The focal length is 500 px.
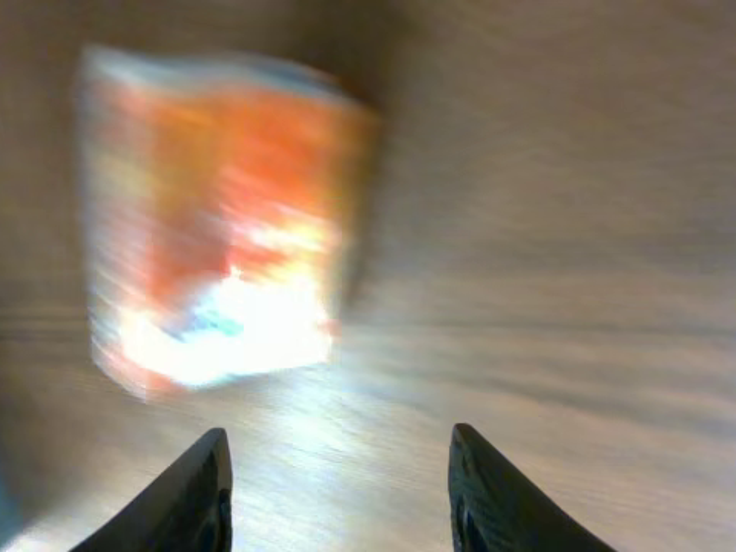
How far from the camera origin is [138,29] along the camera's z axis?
0.15 metres

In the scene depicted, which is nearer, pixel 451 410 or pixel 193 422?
pixel 451 410

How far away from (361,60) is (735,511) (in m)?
0.14

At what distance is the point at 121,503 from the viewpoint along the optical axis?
27.6cm

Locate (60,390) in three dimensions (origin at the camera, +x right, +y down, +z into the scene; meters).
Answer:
(-0.167, 0.062, 0.260)

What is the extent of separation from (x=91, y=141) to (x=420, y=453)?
0.16m

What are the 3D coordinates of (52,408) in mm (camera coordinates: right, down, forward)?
(-180, 76, 274)

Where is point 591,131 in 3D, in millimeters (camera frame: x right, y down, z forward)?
(45, -29, 103)

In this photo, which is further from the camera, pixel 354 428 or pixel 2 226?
pixel 2 226

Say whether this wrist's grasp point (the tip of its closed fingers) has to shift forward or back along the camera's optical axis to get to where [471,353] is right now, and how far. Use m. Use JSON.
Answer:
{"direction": "forward", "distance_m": 0.040}

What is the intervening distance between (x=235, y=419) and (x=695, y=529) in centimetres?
15.0

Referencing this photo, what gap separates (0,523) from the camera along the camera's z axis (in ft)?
1.12

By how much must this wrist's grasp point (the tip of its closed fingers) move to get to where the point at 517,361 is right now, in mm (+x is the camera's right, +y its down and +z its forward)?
(44, -12, 34)

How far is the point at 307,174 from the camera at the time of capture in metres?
0.13

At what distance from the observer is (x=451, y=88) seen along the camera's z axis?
4.41 inches

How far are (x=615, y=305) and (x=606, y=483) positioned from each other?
5.0 cm

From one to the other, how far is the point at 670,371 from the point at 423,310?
0.06m

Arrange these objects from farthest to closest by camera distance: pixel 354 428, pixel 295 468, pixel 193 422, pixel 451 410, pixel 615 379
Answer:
1. pixel 193 422
2. pixel 295 468
3. pixel 354 428
4. pixel 451 410
5. pixel 615 379

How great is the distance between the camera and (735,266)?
10.0cm

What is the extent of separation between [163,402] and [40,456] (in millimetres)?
164

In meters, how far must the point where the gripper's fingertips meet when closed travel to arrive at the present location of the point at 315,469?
0.10

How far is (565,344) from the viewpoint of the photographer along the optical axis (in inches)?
4.79

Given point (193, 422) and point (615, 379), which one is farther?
point (193, 422)

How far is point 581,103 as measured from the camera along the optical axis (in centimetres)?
10.2

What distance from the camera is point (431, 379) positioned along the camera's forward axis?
5.65 inches

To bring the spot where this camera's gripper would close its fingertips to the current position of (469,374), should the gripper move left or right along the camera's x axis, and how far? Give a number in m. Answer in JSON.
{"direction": "right", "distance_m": 0.033}

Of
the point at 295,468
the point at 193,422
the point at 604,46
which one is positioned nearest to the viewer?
the point at 604,46
